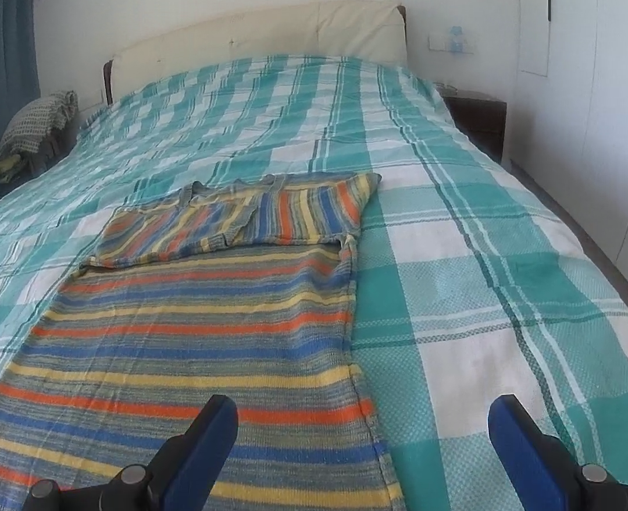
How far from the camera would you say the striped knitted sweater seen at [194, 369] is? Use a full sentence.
Seen from the camera, the striped knitted sweater seen at [194, 369] lies at a depth of 24.7 centimeters.
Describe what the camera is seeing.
A striped knit garment lies partly folded on a bed with a teal and white plaid cover, with gripper fingers at the bottom of the view.
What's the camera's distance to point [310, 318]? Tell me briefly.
Point [310, 318] sits 26.3 centimeters from the camera.
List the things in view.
bed, plaid bedspread, striped knit garment, headboard, nightstand, curtain, gripper fingers
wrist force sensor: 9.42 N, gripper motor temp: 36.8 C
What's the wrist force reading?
9.42 N
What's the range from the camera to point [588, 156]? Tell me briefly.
The photo places point [588, 156] at a depth of 103.6 centimeters.
